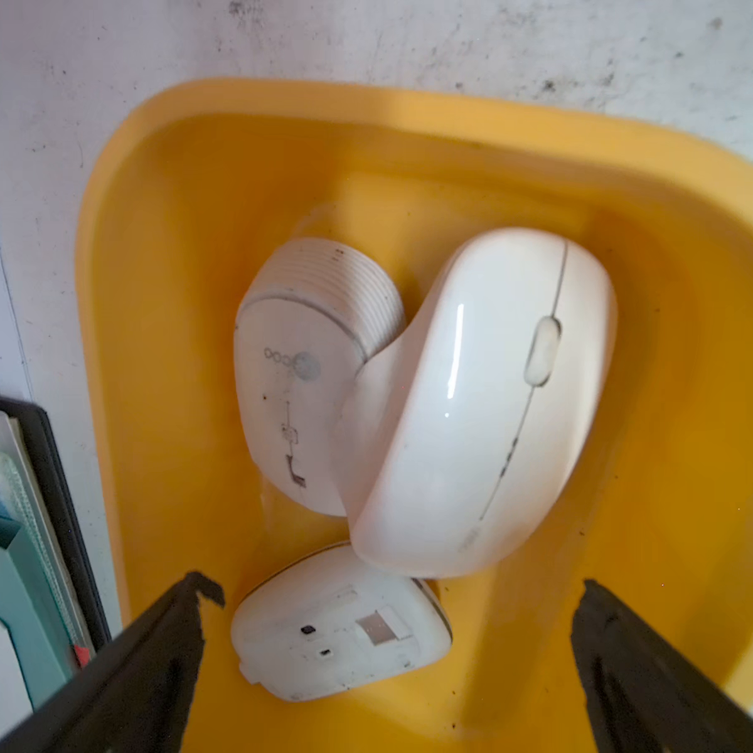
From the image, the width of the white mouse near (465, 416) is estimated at 2.2 inches.
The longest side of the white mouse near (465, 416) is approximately 3.5 inches.
